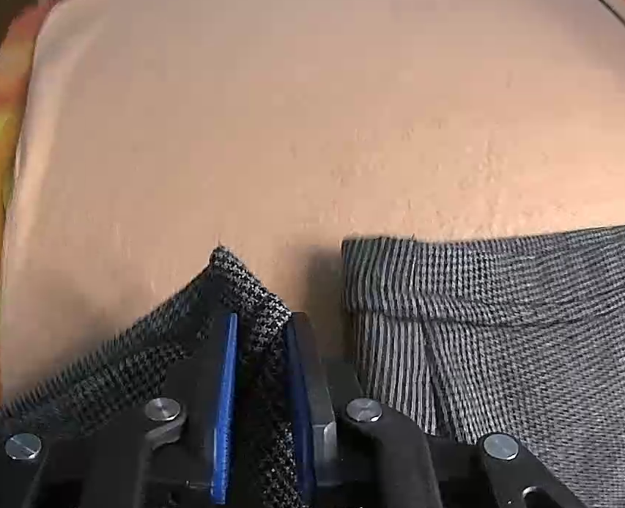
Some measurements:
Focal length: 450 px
Give a pixel on a peach sheet, and its distance along the optical axis in cm.
(322,105), 21 centimetres
Straight-line distance, the surface at (37,49) to the surface at (280,254)? Answer in a sentence.
The distance is about 23 centimetres.
